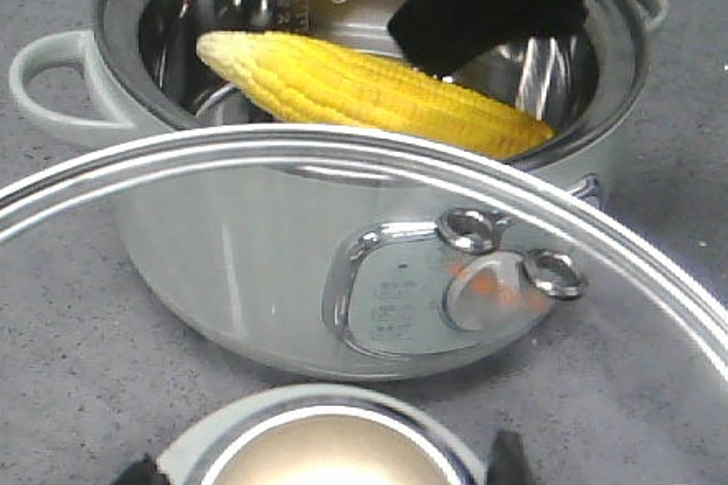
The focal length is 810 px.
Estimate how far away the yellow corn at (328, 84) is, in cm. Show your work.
Physical size ≈ 17.3 cm
Endpoints: (204, 62), (545, 124)
Size in pixels = sqrt((545 - 204)^2 + (124 - 62)^2) = 347 px
Depth = focal length * physical size / size in pixels = 810 * 17.3 / 347 = 40.4 cm
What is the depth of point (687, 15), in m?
0.64
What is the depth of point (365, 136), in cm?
17.8
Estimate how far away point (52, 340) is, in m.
0.40
